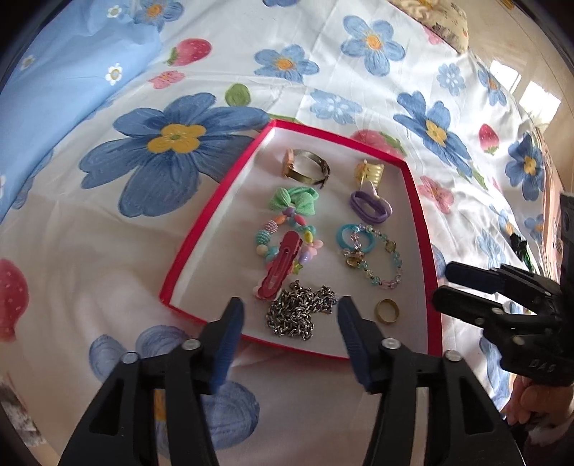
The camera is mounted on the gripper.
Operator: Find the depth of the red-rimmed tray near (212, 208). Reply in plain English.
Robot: Around 199 mm.
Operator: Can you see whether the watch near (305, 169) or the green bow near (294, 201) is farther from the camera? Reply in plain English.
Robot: The watch is further.
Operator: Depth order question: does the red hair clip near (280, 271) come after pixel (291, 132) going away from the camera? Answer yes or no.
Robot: No.
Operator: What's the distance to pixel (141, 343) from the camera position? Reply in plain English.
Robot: About 132 mm from the camera.
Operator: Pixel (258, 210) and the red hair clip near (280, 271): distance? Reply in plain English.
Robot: Roughly 79 mm.
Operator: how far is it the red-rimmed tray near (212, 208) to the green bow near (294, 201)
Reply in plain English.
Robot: They're about 87 mm apart.
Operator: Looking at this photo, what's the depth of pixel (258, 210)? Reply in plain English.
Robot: It's about 231 mm away.
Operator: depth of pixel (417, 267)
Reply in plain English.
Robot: I'd say 219 mm.
